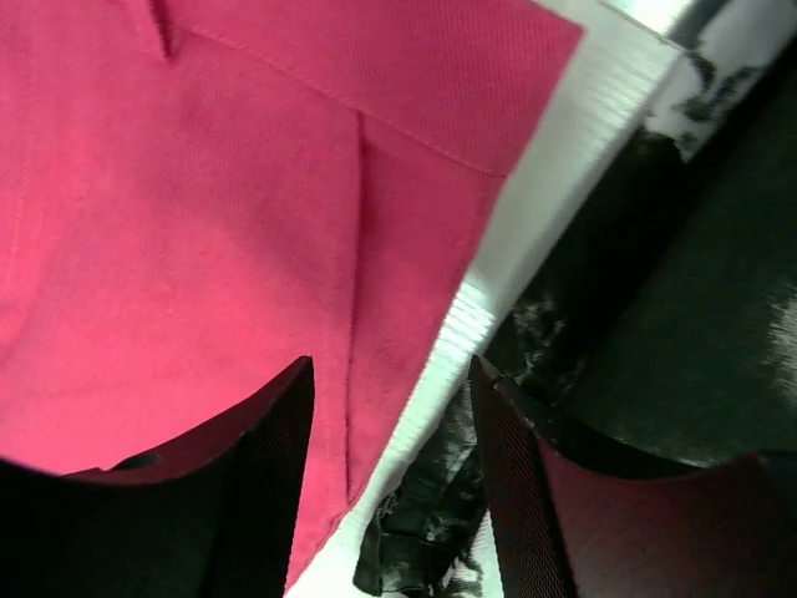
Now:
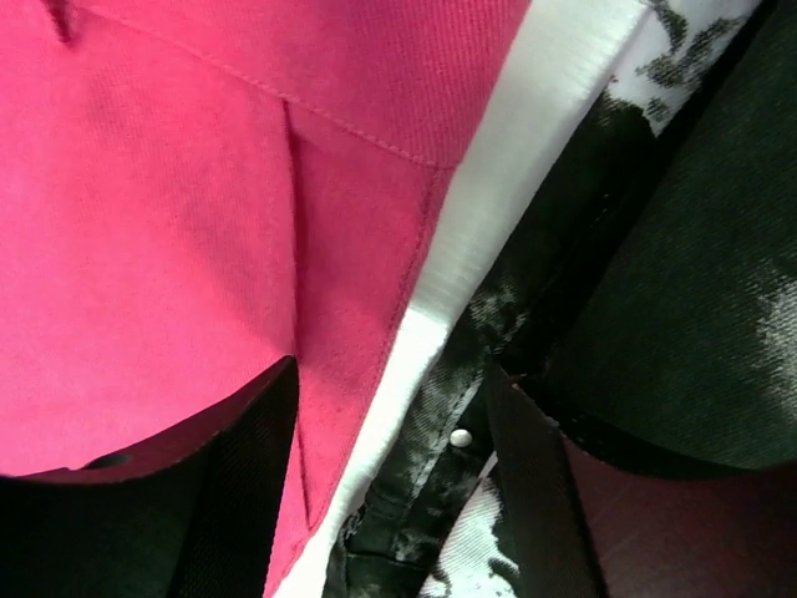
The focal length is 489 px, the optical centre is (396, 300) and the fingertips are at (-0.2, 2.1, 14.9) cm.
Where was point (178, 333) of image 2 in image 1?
[241, 317]
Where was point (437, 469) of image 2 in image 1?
[471, 458]
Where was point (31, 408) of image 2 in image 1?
[97, 383]
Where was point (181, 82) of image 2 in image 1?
[265, 93]
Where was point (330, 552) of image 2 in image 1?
[367, 527]
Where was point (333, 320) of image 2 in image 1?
[387, 309]
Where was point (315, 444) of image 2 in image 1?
[361, 422]
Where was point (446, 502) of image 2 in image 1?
[478, 487]
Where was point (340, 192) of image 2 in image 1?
[403, 194]
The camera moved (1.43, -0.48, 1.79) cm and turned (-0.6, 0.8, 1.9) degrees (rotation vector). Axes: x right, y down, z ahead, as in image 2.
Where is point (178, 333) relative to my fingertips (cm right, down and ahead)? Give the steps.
Match in image 1: (241, 317)
Lens distortion: small
Without the rotation = (241, 317) rotated by (0.6, -0.8, -1.9) degrees = (234, 317)
Parallax in x = 234 - 178 = 56 px
Pixels from centre = 234 - 396 = -162 px
Depth = (focal length × move right - pixels from centre × move ahead) / parallax = (489 × 1.43 - (-162) × 1.79) / 56 = (699.27 - (-289.98)) / 56 = 989.25 / 56 = 17.7 cm
Right of the camera = (x - centre x) × depth / focal length = (178 - 396) × 17.7 / 489 = -7.9 cm
Down from the camera = (y - centre y) × depth / focal length = (333 - 300) × 17.7 / 489 = 1.2 cm
Offset = (right, down, depth) - fingertips = (-7.9, 1.2, 17.7) - (-0.2, 2.1, 14.9) = (-7.7, -0.9, 2.8) cm
Between the fingers? no
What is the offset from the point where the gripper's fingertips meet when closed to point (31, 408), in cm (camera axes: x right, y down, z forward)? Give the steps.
Match in image 1: (97, 383)
Lens distortion: small
Without the rotation = (97, 383) rotated by (0.6, -0.8, -1.9) degrees = (91, 388)
Parallax in x = 91 - 31 = 60 px
Pixels from centre = 91 - 396 = -305 px
Depth = (focal length × move right - pixels from centre × move ahead) / parallax = (489 × 1.43 - (-305) × 1.79) / 60 = (699.27 - (-545.95)) / 60 = 1245.22 / 60 = 20.8 cm
Right of the camera ≈ -15.8 cm
Down from the camera ≈ 4.6 cm
Offset = (right, down, depth) - fingertips = (-15.8, 4.6, 20.8) - (-0.2, 2.1, 14.9) = (-15.6, 2.5, 5.9) cm
Between the fingers? no
